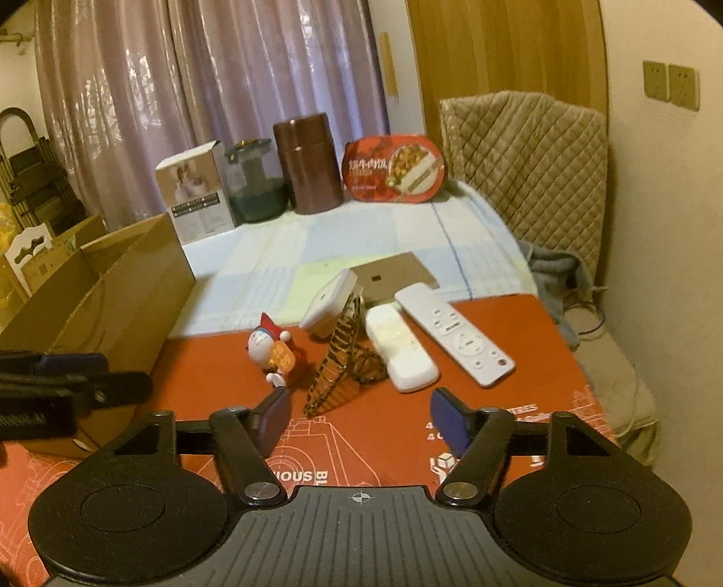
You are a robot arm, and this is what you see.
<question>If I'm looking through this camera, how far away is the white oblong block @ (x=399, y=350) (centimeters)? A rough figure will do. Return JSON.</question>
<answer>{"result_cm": 30}</answer>
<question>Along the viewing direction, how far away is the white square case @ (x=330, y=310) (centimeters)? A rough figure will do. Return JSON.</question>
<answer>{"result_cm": 31}</answer>
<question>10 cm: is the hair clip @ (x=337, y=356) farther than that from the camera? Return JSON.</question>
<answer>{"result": true}</answer>
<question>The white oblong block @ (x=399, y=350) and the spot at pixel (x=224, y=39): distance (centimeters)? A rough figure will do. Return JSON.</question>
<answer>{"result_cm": 157}</answer>
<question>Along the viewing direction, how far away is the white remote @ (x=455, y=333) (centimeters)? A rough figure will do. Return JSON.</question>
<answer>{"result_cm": 30}</answer>
